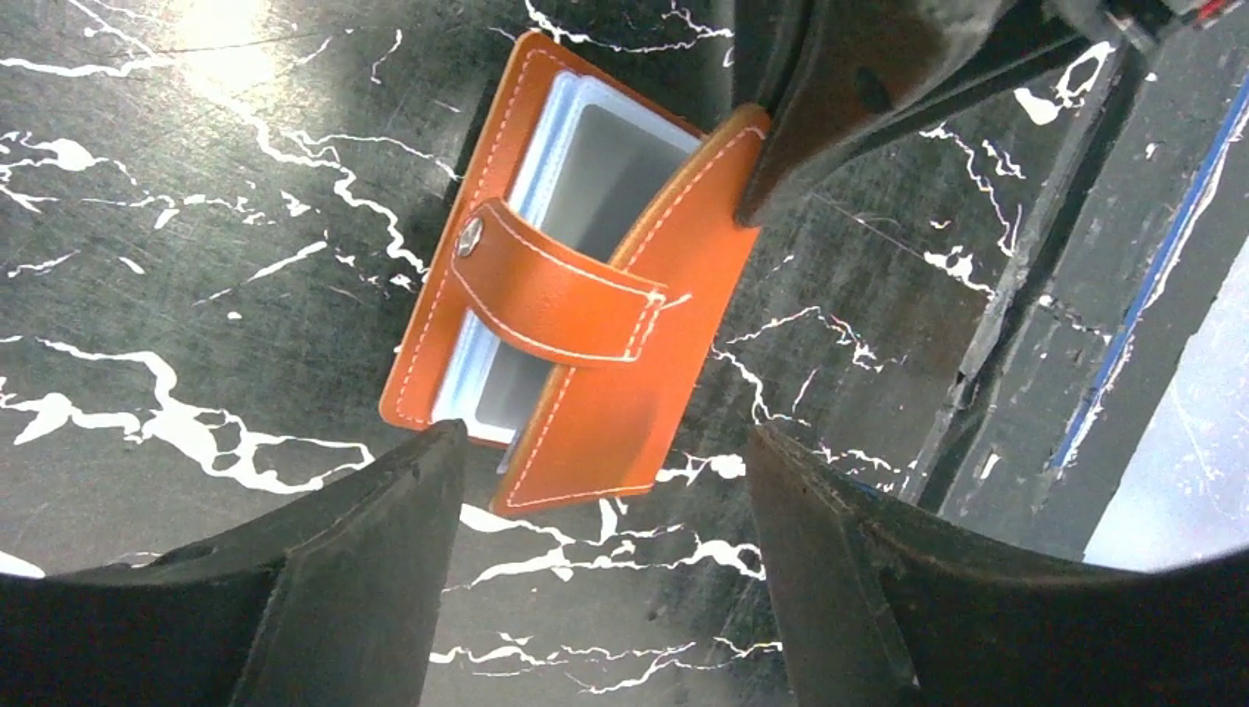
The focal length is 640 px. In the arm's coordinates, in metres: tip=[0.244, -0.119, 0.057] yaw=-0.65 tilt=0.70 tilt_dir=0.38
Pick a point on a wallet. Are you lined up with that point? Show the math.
Wallet: pixel (575, 394)
Going straight down, the gripper lands at: (597, 430)
Offset right in the image ≈ -0.009 m
Offset up in the image ≈ 0.013 m
Image right, in the arm's axes = (cos(yaw), sin(yaw)) = (cos(-0.65), sin(-0.65)) = (0.796, -0.605)
Image up, in the arm's axes = (-sin(yaw), cos(yaw)) = (0.605, 0.796)
Move = offset right · image right + offset up · image up = -0.009 · (0.796, -0.605) + 0.013 · (0.605, 0.796) = (0.001, 0.016) m
Goal = tip + move = (0.244, -0.119) + (0.001, 0.016) = (0.245, -0.103) m
Distance to move = √(0.001² + 0.016²) = 0.016 m
Lined up (within 0.02 m)? 0.016 < 0.02, so yes
